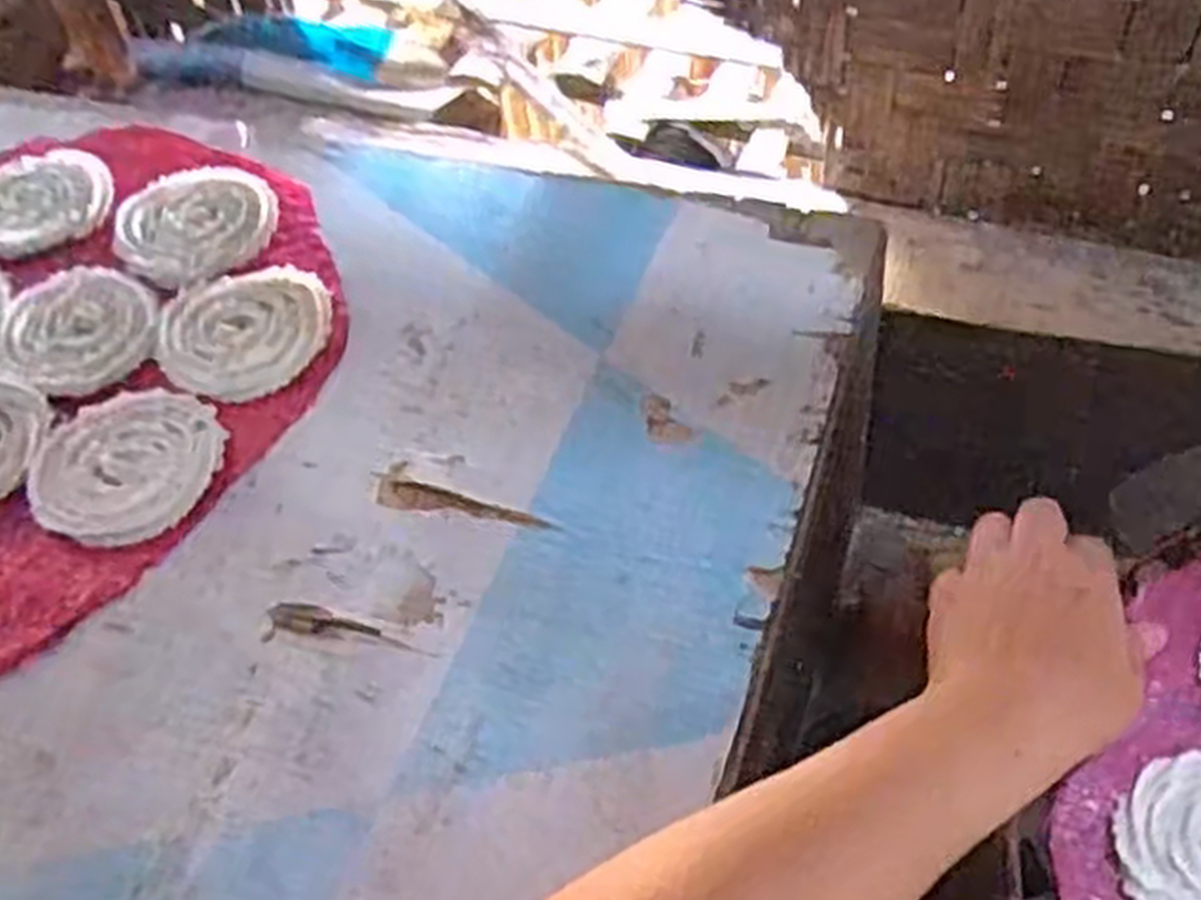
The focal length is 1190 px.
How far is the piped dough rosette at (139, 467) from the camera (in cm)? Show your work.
Edges: (29, 468), (220, 467)
Physical size ≈ 8.2 cm
Size in pixels = √((220 - 29)² + (468 - 467)²) = 191 px
Depth = focal length × physical size / size in pixels = 1190 × 8.2 / 191 = 51.1 cm
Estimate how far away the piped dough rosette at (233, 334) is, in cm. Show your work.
Edges: (157, 334), (332, 334)
Physical size ≈ 8.3 cm
Size in pixels = 332 - 157 = 175 px
Depth = focal length × physical size / size in pixels = 1190 × 8.3 / 175 = 56.4 cm
